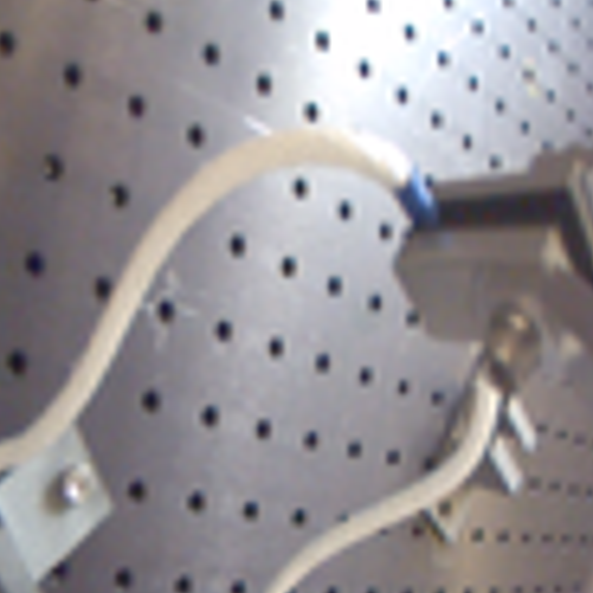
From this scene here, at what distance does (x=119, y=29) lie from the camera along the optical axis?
0.731ft

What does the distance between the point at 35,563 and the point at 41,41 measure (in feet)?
0.424

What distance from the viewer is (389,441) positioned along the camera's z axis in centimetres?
30.6

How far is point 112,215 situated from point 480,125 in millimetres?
204

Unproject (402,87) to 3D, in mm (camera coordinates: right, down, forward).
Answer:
(50, -73, 309)

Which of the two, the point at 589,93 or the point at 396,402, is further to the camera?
the point at 589,93

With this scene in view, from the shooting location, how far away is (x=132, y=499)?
240mm

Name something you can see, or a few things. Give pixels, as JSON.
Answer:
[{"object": "cable", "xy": [209, 177]}]

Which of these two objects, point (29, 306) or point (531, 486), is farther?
point (531, 486)

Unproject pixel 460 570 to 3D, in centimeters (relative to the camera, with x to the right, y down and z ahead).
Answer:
(8.7, 10.9, 34.1)

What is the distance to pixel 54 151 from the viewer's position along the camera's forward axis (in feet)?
0.691

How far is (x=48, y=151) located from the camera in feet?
0.687

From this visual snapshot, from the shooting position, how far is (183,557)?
0.796 ft

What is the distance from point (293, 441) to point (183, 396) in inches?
2.06

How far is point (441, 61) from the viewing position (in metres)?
0.331

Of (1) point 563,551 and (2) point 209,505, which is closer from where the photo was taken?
(2) point 209,505

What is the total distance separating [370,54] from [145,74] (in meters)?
0.110

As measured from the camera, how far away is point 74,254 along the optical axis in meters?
0.216
